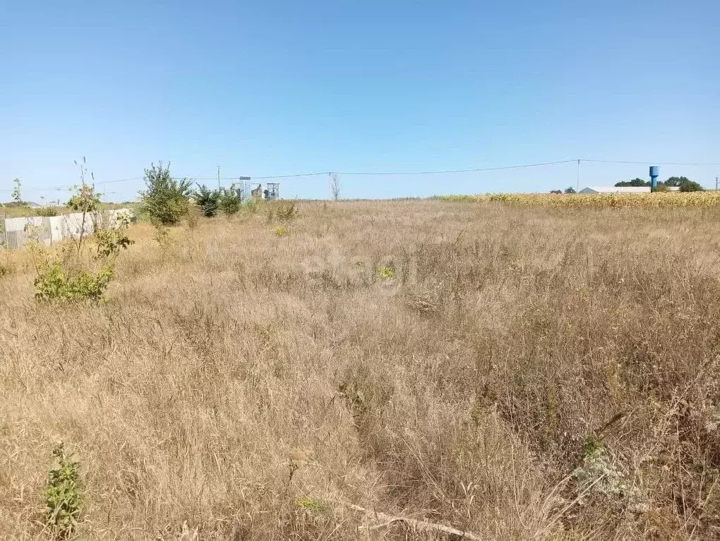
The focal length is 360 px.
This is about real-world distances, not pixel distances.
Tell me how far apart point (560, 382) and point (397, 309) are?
182cm

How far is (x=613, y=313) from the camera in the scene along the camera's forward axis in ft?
10.5

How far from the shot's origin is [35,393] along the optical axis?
248 centimetres

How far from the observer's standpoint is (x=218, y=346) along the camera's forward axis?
3.10 meters

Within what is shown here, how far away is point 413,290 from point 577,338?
208 cm

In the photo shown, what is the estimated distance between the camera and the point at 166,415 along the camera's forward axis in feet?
7.34

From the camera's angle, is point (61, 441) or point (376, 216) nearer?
point (61, 441)

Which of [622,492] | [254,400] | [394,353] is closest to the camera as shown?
[622,492]

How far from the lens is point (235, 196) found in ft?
64.7

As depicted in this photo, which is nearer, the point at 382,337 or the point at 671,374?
the point at 671,374

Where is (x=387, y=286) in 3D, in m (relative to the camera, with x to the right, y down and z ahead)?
(0.38, 0.23, 5.01)

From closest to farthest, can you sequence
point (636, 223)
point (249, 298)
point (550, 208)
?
1. point (249, 298)
2. point (636, 223)
3. point (550, 208)

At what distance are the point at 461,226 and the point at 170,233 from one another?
904cm

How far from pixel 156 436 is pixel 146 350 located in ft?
3.75

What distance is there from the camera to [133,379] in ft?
8.57

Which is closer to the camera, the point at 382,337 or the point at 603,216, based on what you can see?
the point at 382,337

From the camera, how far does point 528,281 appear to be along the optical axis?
15.2 ft

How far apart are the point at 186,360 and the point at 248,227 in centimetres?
953

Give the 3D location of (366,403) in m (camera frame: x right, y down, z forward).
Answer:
(0.05, 0.89, 2.43)

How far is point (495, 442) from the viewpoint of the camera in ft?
6.31

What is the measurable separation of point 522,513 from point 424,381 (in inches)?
45.1

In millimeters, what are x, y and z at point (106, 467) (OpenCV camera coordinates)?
(-1309, 1018, 1865)

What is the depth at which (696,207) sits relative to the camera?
14.5 meters
